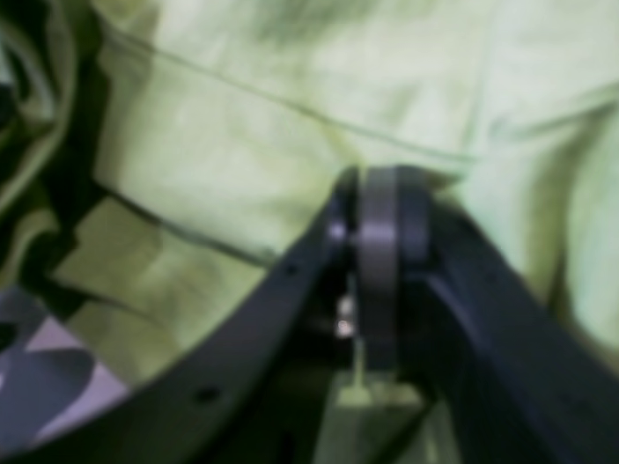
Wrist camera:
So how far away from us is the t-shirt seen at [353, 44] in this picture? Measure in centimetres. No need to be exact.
Seen from the camera, the t-shirt seen at [353, 44] lies at a depth of 12 centimetres.

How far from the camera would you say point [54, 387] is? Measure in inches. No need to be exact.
Measured from the camera, point [54, 387] is 8 inches away.

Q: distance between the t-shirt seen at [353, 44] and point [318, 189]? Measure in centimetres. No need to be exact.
The distance of the t-shirt seen at [353, 44] from point [318, 189] is about 4 centimetres.

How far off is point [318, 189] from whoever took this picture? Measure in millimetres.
The distance between the lens and point [318, 189] is 126 millimetres.

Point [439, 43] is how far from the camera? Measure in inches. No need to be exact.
The distance from the camera to point [439, 43] is 4 inches.

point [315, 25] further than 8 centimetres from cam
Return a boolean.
True

